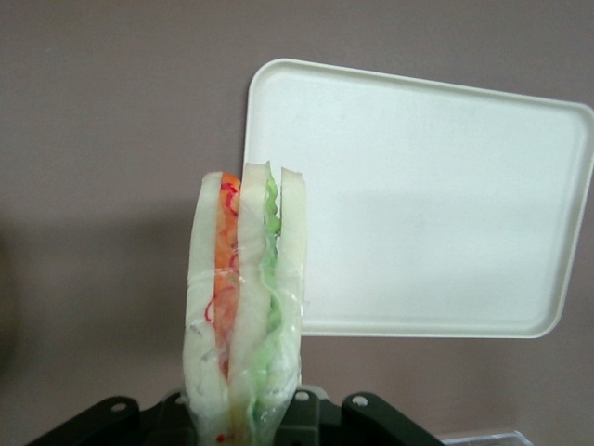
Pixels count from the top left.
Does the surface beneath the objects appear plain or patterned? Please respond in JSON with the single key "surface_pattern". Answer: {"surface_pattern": "plain"}
Let me know the depth of the spot at (465, 59). Measure in millimetres. A rough figure will do. Number only. Answer: 370
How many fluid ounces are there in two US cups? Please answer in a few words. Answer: 16 fluid ounces
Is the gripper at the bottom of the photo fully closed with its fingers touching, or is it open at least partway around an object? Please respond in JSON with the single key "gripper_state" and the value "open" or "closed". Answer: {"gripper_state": "open"}
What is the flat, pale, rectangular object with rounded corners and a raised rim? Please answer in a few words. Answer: An empty white tray
What's the z-distance of the bare tray at (427, 195) from the camera? Measure in millimetres. A rough figure will do. Number only. Answer: 386
